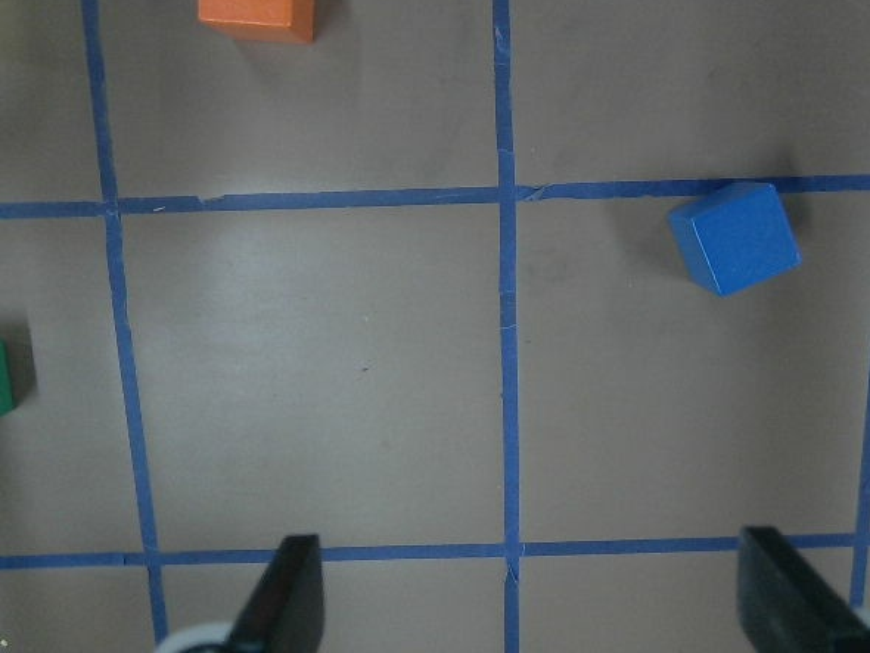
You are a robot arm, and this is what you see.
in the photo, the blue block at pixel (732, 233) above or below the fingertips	above
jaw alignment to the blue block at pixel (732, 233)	right by 13 cm, up by 7 cm
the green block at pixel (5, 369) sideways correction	left by 31 cm
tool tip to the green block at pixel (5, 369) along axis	28 cm
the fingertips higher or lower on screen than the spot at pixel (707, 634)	higher
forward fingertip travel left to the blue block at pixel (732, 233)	22 cm
